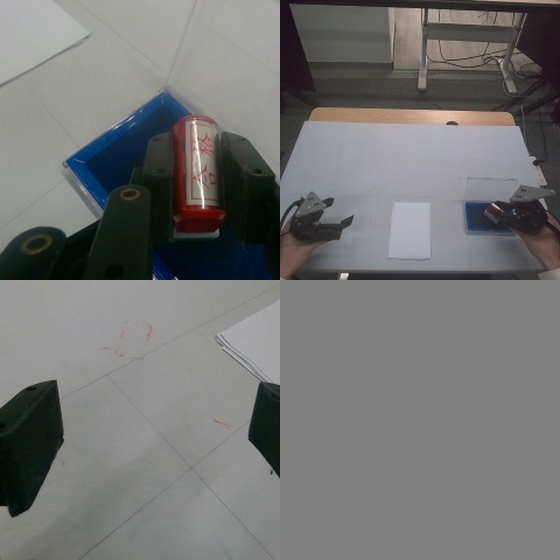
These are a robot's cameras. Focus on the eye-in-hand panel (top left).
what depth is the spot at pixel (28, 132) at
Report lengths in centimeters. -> roughly 19.5 cm
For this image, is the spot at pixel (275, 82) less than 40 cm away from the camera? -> yes
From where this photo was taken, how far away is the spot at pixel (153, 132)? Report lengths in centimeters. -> roughly 16.9 cm
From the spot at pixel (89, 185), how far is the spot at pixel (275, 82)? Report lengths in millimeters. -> roughly 167 mm
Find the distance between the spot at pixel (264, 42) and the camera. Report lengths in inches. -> roughly 8.6 in
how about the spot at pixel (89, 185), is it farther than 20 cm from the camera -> no
